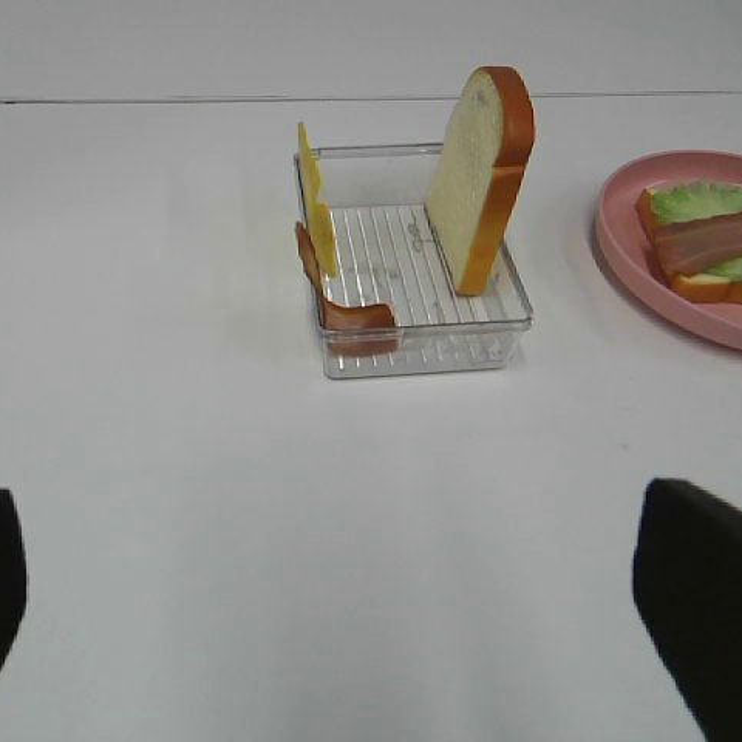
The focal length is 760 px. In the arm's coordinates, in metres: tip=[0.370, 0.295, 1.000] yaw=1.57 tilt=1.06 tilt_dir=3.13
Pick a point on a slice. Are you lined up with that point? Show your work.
Slice: at (489, 142)
Going straight down, the gripper lands: below the image
Error right in the image ≈ 0.109 m
Error up in the image ≈ 0.347 m
Image right, in the arm's axes = (cos(yaw), sin(yaw)) = (cos(1.57), sin(1.57)) = (0.001, 1.000)
Image up, in the arm's axes = (-sin(yaw), cos(yaw)) = (-1.000, 0.001)
Move = error right × image right + error up × image up = 0.109 × (0.001, 1.000) + 0.347 × (-1.000, 0.001) = (-0.347, 0.109) m
Goal = tip + move = (0.370, 0.295) + (-0.347, 0.109) = (0.023, 0.404) m
Distance to move = √((-0.347)² + 0.109²) = 0.364 m
Lined up (within 0.02 m)? 0.364 ≥ 0.02, so no
